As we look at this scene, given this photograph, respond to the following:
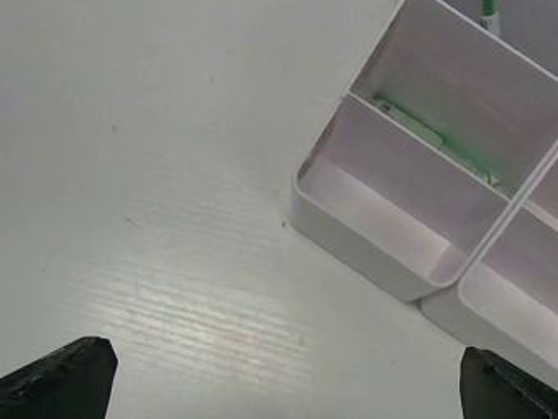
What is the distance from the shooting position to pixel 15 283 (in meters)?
0.368

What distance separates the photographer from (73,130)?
0.393 meters

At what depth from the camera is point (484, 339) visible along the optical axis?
33.3 cm

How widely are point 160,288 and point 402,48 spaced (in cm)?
18.5

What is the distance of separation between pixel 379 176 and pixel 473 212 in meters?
0.059

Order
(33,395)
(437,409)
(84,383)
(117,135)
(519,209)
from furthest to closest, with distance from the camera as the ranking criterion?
(117,135), (437,409), (519,209), (84,383), (33,395)

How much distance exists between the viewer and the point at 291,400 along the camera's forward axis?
0.354 m

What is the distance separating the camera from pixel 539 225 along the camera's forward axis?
295 mm

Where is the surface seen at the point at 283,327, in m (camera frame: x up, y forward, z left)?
(-0.068, 0.365, -0.003)

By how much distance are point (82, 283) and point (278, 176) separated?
0.422ft

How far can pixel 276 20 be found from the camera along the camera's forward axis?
0.418 m

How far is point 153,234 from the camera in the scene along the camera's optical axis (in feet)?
1.239

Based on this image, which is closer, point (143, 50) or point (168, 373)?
point (168, 373)

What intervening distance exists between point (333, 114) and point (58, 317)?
191 mm

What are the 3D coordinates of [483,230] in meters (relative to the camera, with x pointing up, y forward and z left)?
(-0.010, 0.307, -0.098)

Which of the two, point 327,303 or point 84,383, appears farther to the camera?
point 327,303

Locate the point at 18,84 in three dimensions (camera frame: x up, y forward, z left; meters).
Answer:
(0.073, 0.400, 0.154)

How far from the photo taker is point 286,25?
0.417 metres

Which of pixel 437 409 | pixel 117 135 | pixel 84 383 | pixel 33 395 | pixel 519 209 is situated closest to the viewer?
pixel 33 395

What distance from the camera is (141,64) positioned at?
15.98 inches

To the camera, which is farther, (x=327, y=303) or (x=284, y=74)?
(x=284, y=74)

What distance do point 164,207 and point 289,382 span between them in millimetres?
124

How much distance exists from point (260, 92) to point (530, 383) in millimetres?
316
